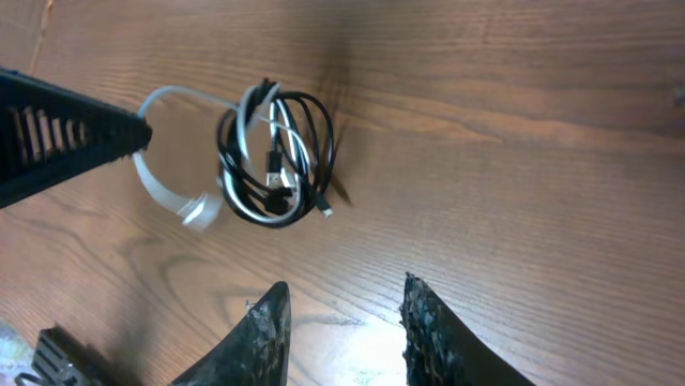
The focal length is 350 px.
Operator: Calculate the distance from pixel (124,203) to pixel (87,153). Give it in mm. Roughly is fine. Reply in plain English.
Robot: The distance is about 426 millimetres.
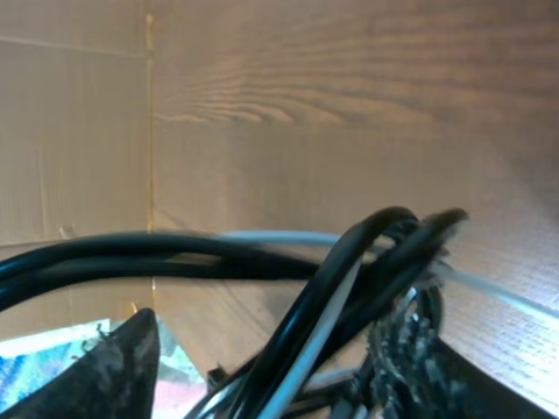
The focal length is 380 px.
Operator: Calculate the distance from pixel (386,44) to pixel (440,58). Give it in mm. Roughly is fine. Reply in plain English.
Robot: The distance is about 51 millimetres.
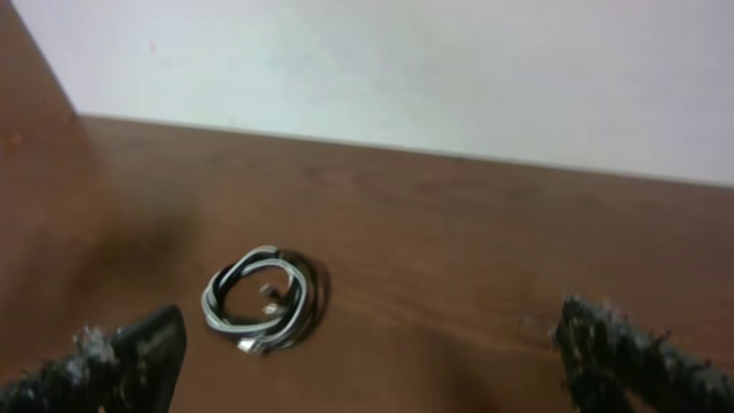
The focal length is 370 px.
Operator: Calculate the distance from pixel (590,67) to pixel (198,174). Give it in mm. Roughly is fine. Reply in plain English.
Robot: The distance is about 627 millimetres.
